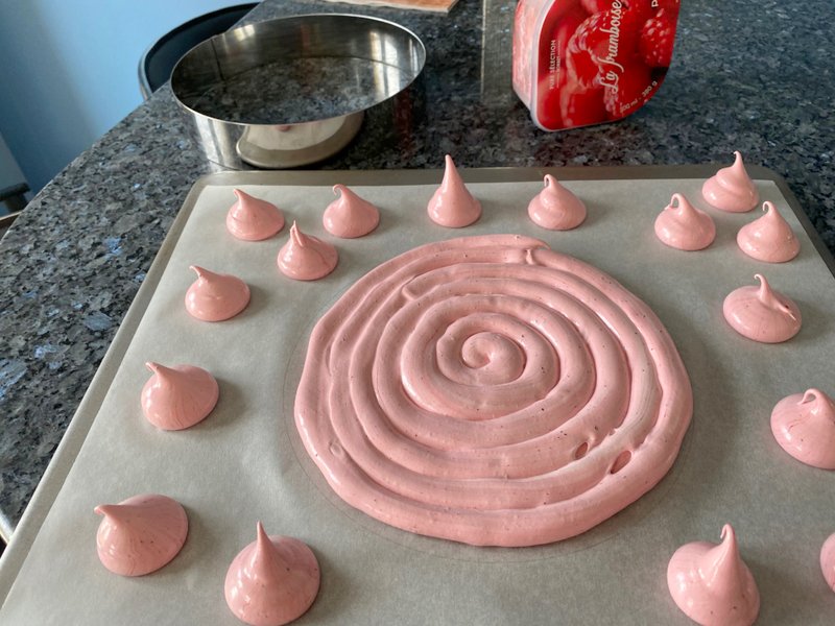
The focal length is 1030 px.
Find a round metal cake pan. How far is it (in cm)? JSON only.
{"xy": [292, 87], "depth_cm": 74.2}
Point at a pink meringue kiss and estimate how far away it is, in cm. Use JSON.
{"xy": [140, 533], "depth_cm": 45.4}
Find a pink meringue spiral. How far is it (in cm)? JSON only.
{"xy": [493, 394], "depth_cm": 50.6}
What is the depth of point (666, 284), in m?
0.563
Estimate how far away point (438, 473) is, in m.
0.482
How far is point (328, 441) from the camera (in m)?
0.494
